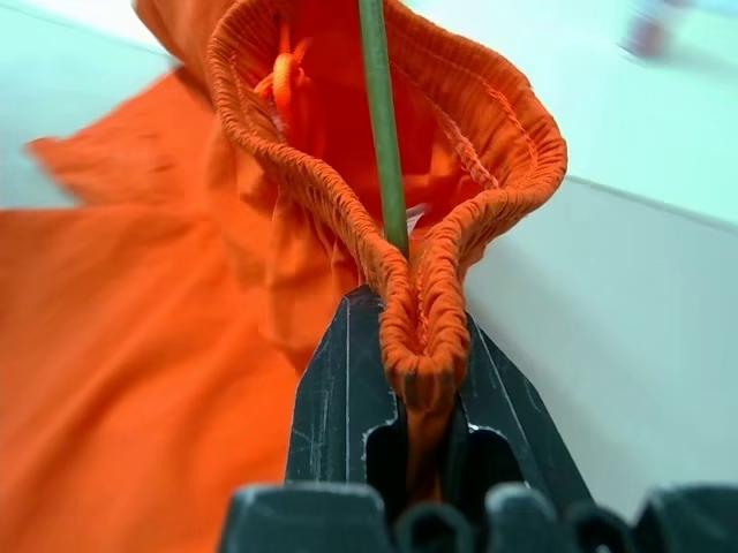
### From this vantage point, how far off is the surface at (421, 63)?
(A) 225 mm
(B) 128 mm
(B) 128 mm

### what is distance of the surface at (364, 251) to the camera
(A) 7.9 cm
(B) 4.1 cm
(A) 7.9 cm

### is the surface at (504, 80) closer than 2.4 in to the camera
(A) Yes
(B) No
(B) No

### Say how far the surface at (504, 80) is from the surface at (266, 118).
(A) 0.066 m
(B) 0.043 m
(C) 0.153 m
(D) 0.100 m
(A) 0.066 m

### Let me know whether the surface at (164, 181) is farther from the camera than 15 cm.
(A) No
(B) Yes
(B) Yes

